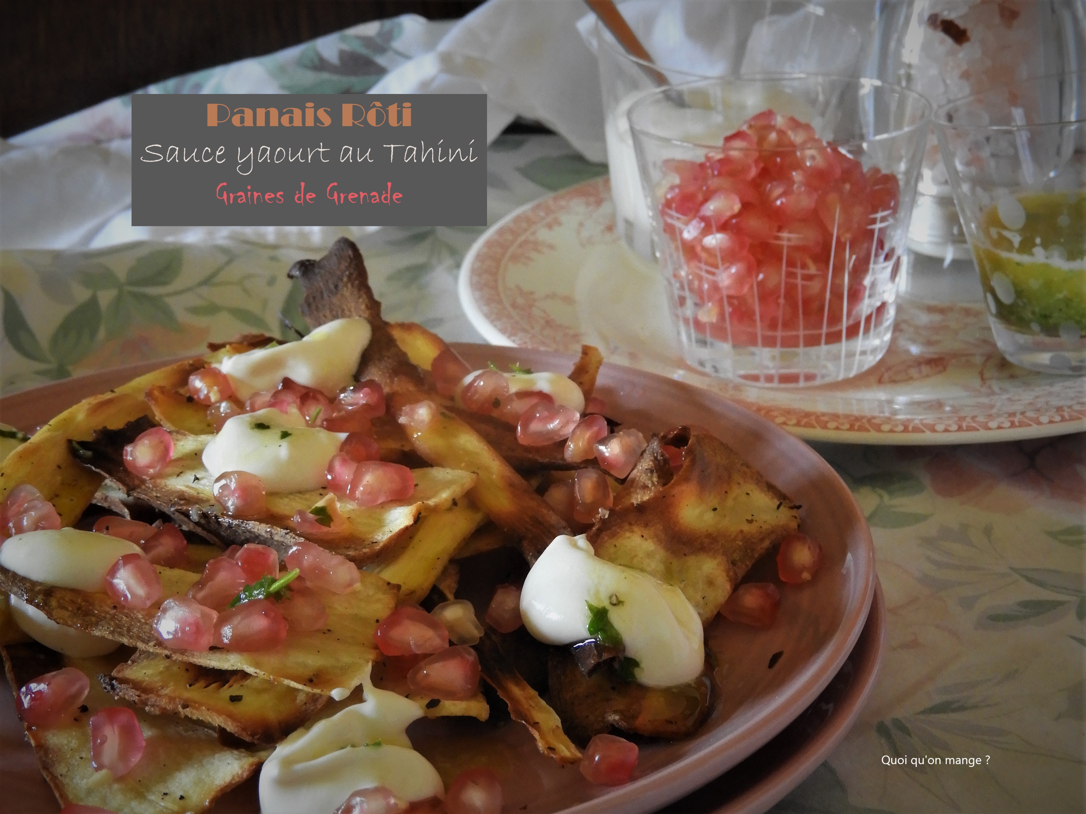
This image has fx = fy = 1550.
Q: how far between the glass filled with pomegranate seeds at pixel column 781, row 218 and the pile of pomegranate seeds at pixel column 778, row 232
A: ~4 mm
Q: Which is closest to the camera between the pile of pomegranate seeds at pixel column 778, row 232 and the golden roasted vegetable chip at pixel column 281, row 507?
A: The golden roasted vegetable chip
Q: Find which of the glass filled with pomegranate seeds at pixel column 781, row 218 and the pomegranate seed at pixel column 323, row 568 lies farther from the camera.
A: The glass filled with pomegranate seeds
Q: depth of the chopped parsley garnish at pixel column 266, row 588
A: ~264 mm
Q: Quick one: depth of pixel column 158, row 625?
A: ~258 mm
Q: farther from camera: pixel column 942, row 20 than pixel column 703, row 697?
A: Yep
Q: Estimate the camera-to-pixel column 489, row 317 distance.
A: ~410 mm
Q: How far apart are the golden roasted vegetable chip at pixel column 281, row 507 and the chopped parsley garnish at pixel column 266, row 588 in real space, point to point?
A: ~24 mm
